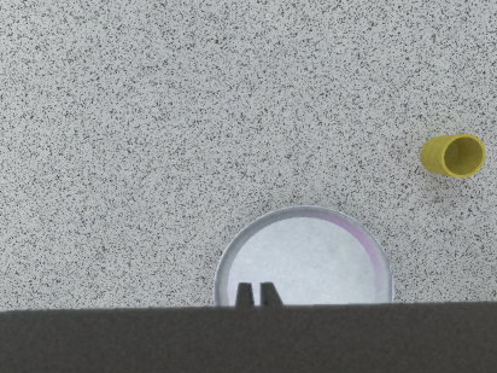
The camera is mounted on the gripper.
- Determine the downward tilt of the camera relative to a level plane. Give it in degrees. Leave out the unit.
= 84
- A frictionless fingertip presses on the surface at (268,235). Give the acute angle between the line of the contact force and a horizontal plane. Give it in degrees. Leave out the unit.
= 90
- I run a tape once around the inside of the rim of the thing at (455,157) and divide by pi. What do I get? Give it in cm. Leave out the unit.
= 3
